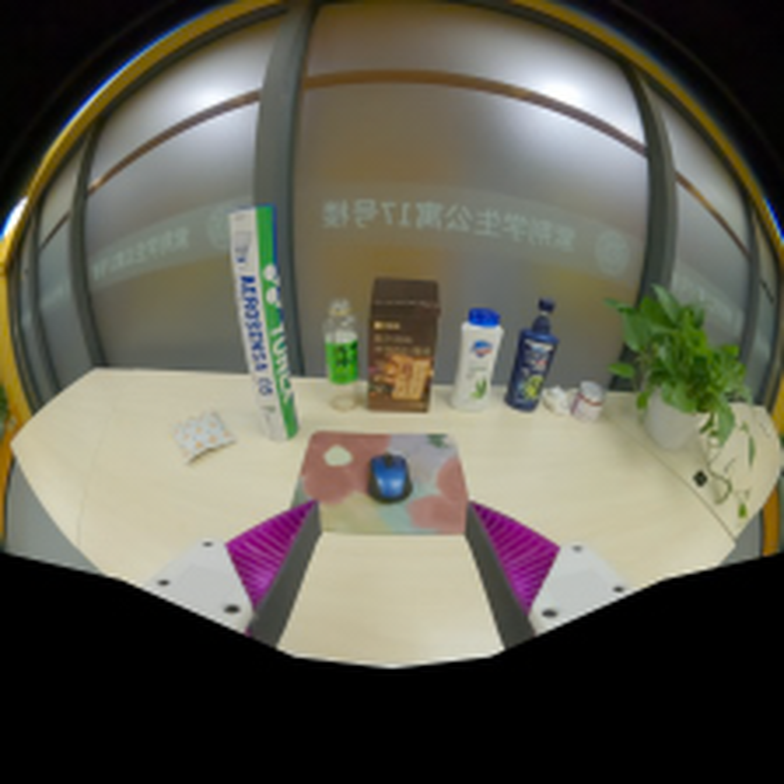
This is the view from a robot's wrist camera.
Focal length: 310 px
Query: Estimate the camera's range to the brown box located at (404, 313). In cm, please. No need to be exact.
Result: 49 cm.
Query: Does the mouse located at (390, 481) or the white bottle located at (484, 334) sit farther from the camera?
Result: The white bottle.
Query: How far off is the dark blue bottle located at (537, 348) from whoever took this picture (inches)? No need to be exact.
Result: 21 in.
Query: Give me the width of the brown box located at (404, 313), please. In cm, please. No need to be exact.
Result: 11 cm.
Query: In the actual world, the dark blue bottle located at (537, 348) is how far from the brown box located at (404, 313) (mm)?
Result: 262 mm.
